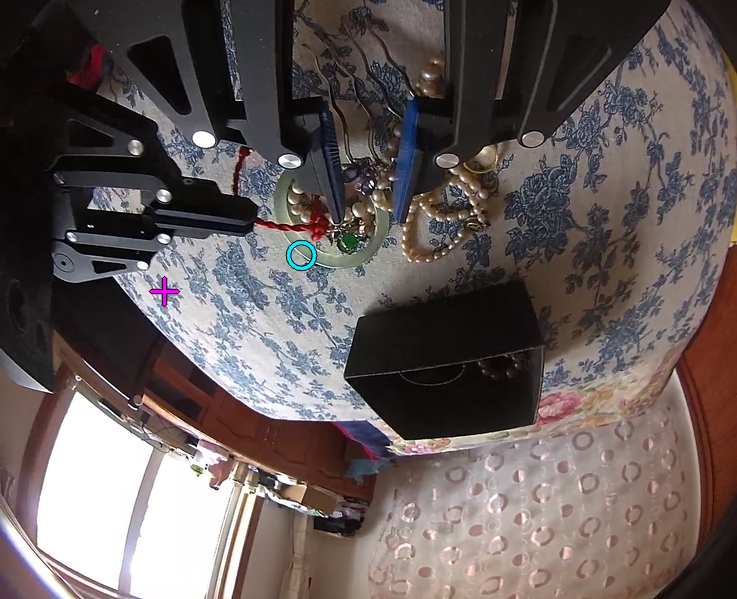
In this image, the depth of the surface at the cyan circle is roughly 19.2 cm.
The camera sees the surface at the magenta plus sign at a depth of 25.6 cm.
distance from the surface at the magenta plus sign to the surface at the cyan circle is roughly 19.3 cm
